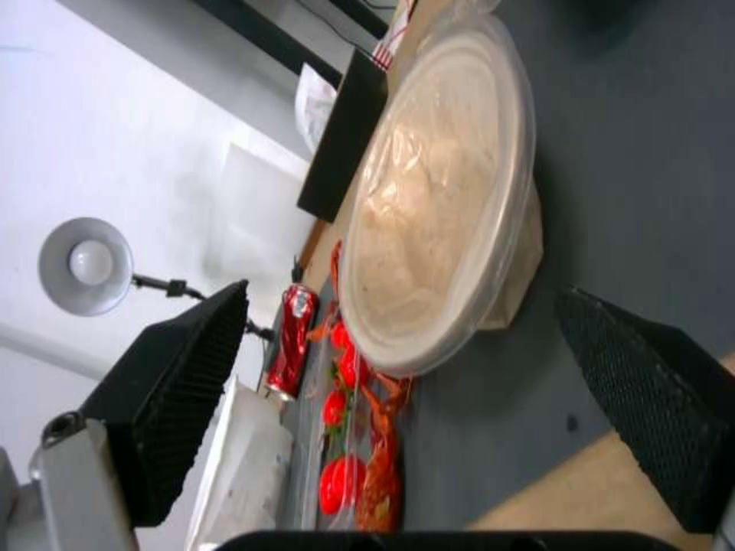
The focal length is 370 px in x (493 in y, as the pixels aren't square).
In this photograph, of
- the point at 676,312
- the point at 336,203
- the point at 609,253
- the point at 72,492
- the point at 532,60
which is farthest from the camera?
the point at 336,203

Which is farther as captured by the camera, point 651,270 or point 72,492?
point 651,270

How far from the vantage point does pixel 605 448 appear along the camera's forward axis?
0.452ft

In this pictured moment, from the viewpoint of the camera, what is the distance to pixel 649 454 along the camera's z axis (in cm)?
8.4

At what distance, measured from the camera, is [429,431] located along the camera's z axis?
0.818ft

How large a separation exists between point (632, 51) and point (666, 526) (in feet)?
0.53

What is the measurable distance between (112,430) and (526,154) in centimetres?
16.1

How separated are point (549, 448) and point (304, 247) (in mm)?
778

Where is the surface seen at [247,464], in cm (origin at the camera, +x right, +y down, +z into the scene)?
(-16.2, 19.1, 49.0)

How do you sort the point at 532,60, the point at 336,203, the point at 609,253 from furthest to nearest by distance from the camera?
the point at 336,203 > the point at 532,60 > the point at 609,253

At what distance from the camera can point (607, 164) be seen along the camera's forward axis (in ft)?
0.57

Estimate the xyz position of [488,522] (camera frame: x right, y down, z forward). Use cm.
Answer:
(5.9, 9.2, 18.1)

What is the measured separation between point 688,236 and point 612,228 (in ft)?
0.10

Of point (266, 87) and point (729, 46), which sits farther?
point (266, 87)

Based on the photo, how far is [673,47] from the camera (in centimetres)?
16.0

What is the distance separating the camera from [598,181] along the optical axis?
176 mm

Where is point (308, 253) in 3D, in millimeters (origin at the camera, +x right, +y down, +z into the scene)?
(-146, -38, 892)

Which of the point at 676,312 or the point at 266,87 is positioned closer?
the point at 676,312

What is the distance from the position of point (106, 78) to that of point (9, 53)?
169 mm

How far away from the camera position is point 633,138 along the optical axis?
0.542 ft

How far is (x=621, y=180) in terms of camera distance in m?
0.17

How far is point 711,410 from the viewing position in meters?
0.07

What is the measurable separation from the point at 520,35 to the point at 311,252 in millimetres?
666
